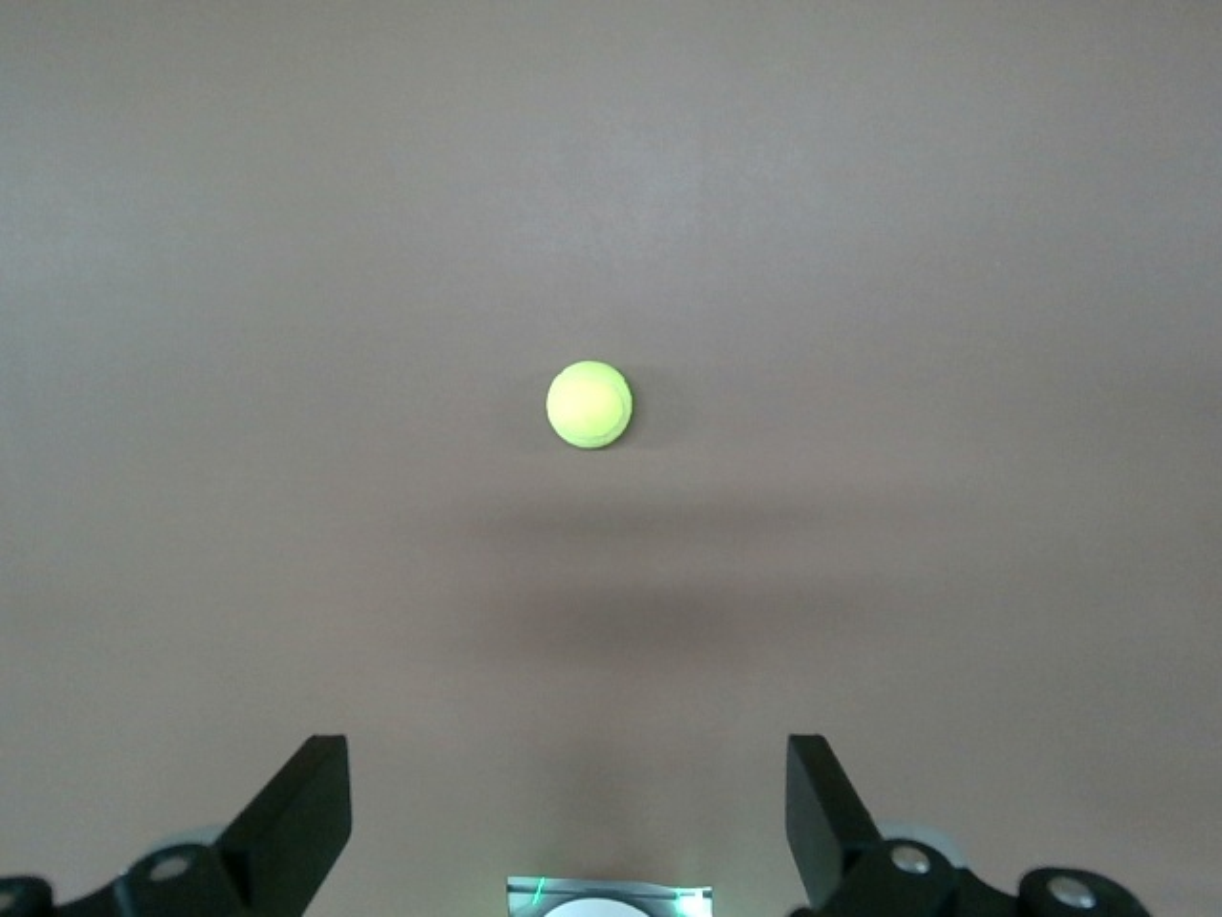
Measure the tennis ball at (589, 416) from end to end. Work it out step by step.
Actual size ≈ 6.5 cm
Edge pixels: (589, 362), (589, 447)
Size in pixels = 447 − 362 = 85 px
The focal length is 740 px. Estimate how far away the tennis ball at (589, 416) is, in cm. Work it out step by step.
Distance = focal length × actual size / size in pixels = 740 × 6.5 / 85 = 56.6 cm
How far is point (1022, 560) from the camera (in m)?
0.594
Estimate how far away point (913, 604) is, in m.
0.609
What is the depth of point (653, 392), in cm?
59.7
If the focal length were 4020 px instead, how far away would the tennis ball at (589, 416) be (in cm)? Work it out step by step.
Distance = focal length × actual size / size in pixels = 4020 × 6.5 / 85 = 307.4 cm
